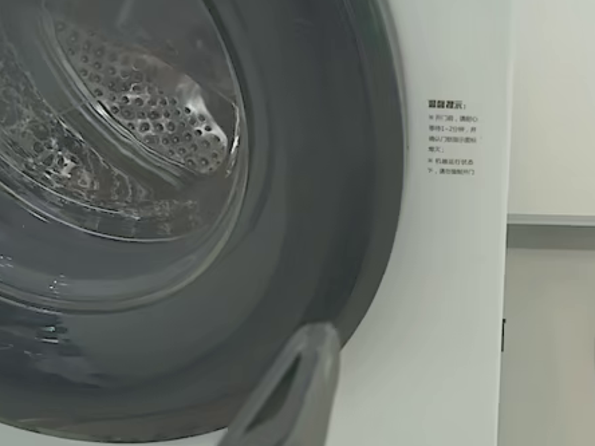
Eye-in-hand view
From the viewpoint of this shot, is the spot at pixel (247,326) under 200mm away?
=> no
From the viewpoint of this shot, is the spot at pixel (35,208) under 1000mm away?
=> yes
From the viewpoint of this shot, is the spot at pixel (357,261) under 560mm away?
=> yes
From the viewpoint of this shot, is the spot at pixel (131,164) under 300mm away?
=> no
